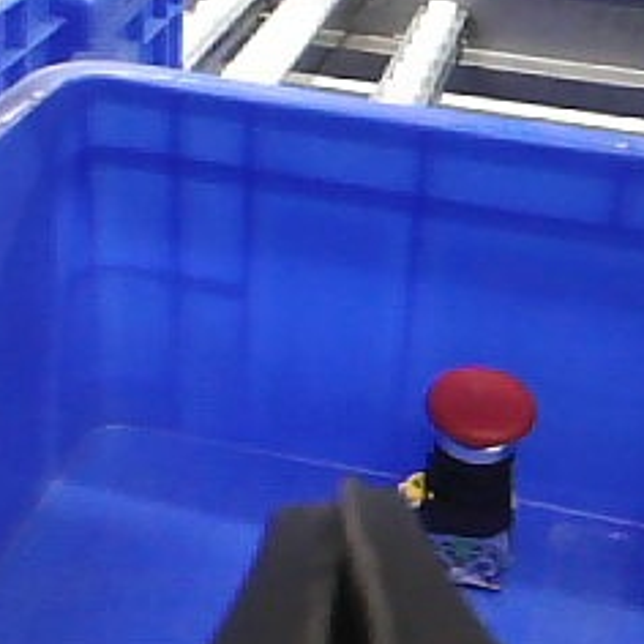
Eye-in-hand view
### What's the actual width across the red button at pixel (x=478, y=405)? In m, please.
0.04 m.

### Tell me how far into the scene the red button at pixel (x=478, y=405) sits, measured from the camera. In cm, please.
45 cm.

